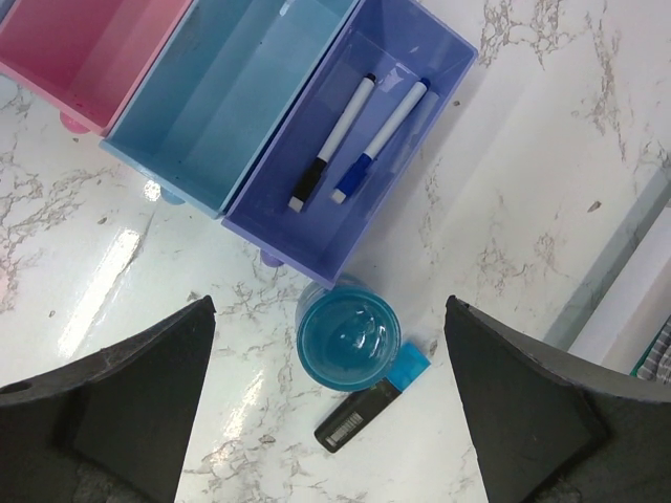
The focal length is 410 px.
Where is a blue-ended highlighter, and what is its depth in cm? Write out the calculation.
Location: (350, 182)
Edges: (336, 201), (424, 79)
Size in pixels = sqrt((424 - 336)^2 + (201 - 79)^2) = 150 px
True size: about 11.2 cm
Distance = focal length * true size / size in pixels = 410 * 11.2 / 150 = 30.6 cm
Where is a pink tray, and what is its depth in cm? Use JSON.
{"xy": [82, 52], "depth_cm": 27.5}
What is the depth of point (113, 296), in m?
0.302
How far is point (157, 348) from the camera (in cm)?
10.2
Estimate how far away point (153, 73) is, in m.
0.223
